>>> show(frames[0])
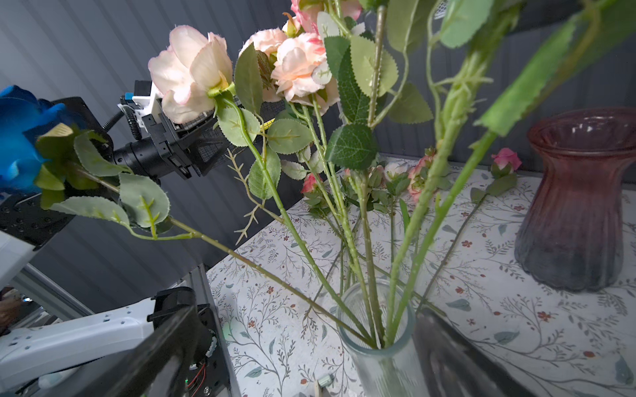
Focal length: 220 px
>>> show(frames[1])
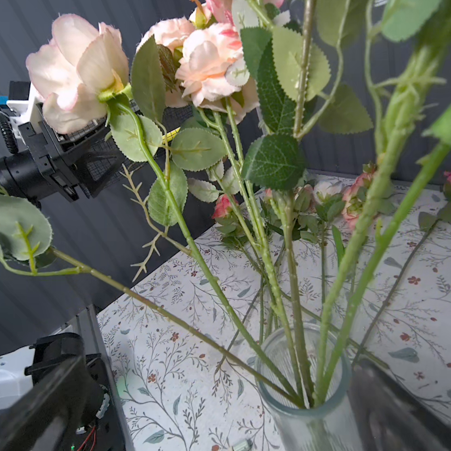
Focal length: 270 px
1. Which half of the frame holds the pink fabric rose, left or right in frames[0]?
left
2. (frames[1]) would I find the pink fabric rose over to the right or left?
left
